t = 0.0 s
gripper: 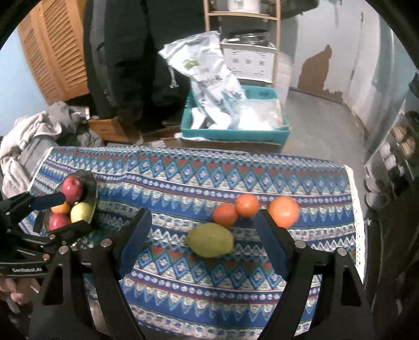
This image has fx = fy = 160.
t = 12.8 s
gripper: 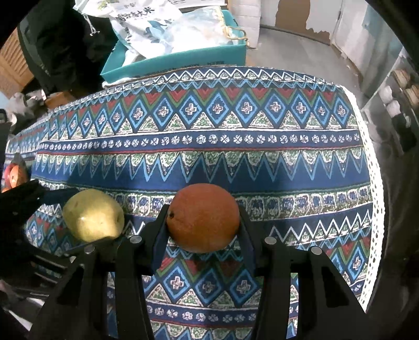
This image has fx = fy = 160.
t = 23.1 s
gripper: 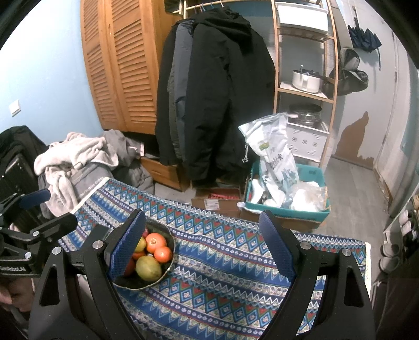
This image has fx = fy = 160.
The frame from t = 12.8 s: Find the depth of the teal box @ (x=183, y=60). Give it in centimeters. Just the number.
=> 28.9
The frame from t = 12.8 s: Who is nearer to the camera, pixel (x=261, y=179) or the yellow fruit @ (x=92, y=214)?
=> yellow fruit @ (x=92, y=214)
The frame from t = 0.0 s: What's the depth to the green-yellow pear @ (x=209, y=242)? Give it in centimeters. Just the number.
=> 24.2
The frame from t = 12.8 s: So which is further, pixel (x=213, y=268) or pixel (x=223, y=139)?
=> pixel (x=223, y=139)
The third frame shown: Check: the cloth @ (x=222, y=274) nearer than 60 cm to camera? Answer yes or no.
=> yes
